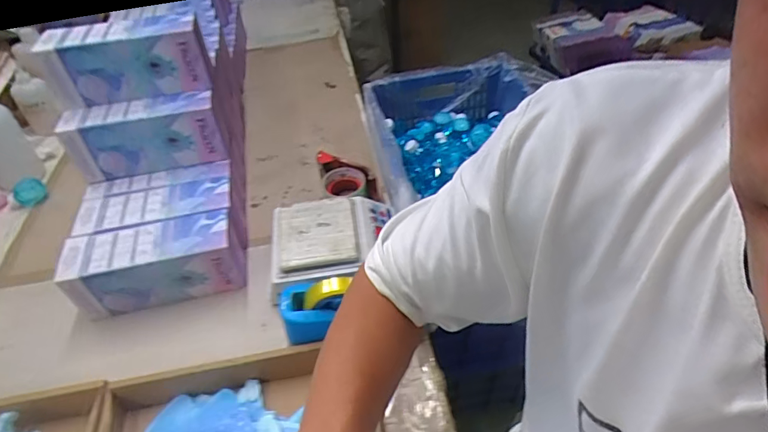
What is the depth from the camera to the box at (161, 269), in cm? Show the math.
Opposite edges: (55, 284), (242, 247)
Physical size parallel to the image plane: about 30.8 cm
Size in the image = sqrt((242 - 55)^2 + (284 - 247)^2) = 191 px
Focal length: about 450 px
Depth = focal length * physical size / size in the image = 450 * 30.8 / 191 = 72.6 cm
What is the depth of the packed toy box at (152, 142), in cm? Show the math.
Opposite edges: (64, 147), (230, 120)
Physical size parallel to the image plane: about 29.7 cm
Size in the image = sqrt((230 - 64)^2 + (147 - 120)^2) = 168 px
Depth = focal length * physical size / size in the image = 450 * 29.7 / 168 = 79.6 cm
